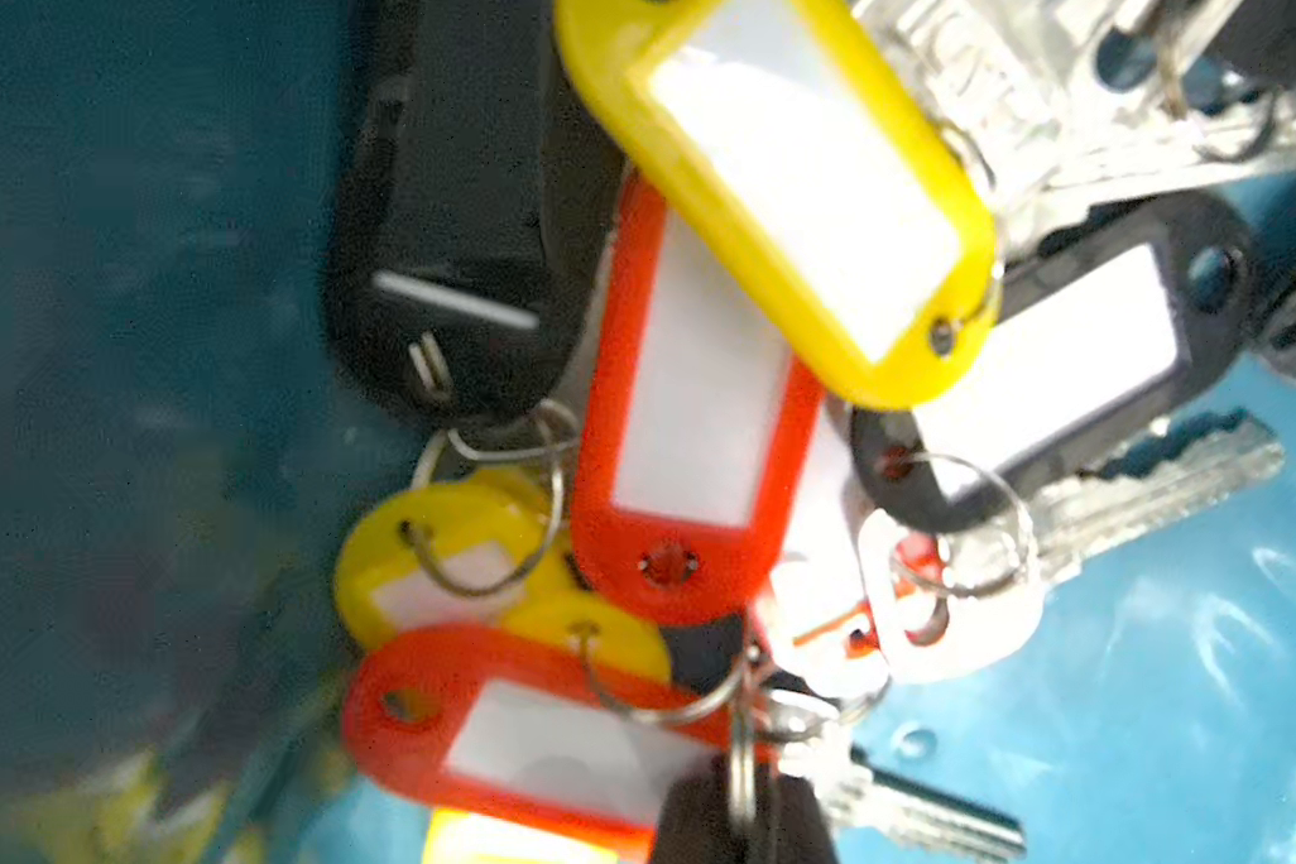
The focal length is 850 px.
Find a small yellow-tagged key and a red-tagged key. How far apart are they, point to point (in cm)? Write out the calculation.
Small yellow-tagged key: at (730, 71), depth ~ 6.5 cm
Red-tagged key: at (705, 397), depth ~ 8.0 cm
Gap across the image ~ 2.4 cm
Depth gap = 8.0 - 6.5 = 1.5 cm
Distance = sqrt(gap across the image**2 + depth gap**2) = sqrt(2.4**2 + 1.5**2) = 2.8 cm
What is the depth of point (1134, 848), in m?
0.121
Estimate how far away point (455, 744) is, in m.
0.087
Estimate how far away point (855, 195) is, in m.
0.070
